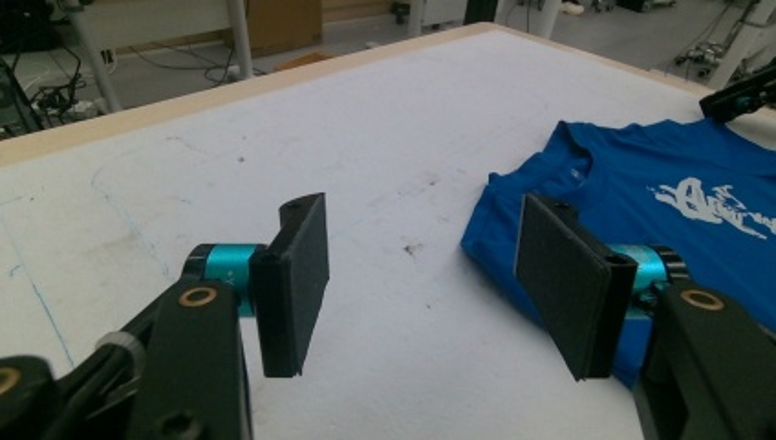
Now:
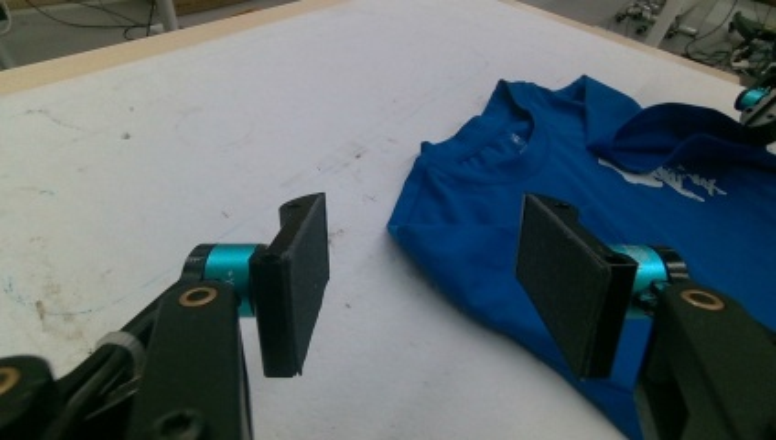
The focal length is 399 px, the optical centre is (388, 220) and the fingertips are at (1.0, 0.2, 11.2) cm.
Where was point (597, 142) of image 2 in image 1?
[654, 179]
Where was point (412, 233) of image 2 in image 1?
[486, 249]
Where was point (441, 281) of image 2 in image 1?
[509, 291]
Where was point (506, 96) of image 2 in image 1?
[565, 135]
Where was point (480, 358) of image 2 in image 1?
[544, 360]
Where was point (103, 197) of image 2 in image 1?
[227, 207]
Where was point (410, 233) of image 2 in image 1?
[484, 249]
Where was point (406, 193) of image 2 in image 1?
[476, 216]
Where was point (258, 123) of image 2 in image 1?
[346, 153]
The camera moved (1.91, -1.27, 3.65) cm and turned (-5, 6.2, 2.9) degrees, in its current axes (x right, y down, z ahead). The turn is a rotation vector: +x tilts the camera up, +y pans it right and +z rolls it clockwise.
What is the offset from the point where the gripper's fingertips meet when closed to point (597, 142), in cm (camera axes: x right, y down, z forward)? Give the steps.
Same point in image 1: (654, 179)
Lens distortion: small
With the camera's turn undone = (654, 179) rotated by (5, -6.2, -2.9) degrees = (596, 135)
Disparity in y = 135 - 142 = -7 px, too small to triangulate
Depth by eye: about 30.7 cm
Right of the camera = (x - centre x) * depth / focal length = (597 - 388) * 30.7 / 399 = 16.1 cm
Down from the camera = (y - centre y) * depth / focal length = (142 - 220) * 30.7 / 399 = -6.0 cm
Offset = (right, down, depth) - fingertips = (16.1, -6.0, 30.7) - (1.0, 0.2, 11.2) = (15.1, -6.2, 19.5) cm
Is that point where the fingertips would close? no
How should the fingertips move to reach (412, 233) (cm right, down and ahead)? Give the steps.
Same point in image 1: (486, 249)
Lens distortion: small
With the camera's turn undone = (486, 249) rotated by (5, -6.2, -2.9) degrees = (442, 210)
Disparity in x = 442 - 412 = 30 px
Pixels from centre = 442 - 388 = 54 px
Depth = (focal length * move right - pixels from centre * move ahead) / disparity = (399 * 1.91 - 54 * 3.65) / 30 = (762.09 - 197.1) / 30 = 564.99 / 30 = 18.8 cm
Right of the camera = (x - centre x) * depth / focal length = (412 - 388) * 18.8 / 399 = 1.1 cm
Down from the camera = (y - centre y) * depth / focal length = (233 - 220) * 18.8 / 399 = 0.6 cm
Offset = (right, down, depth) - fingertips = (1.1, 0.6, 18.8) - (1.0, 0.2, 11.2) = (0.1, 0.4, 7.6) cm
Is that point where the fingertips would close? no
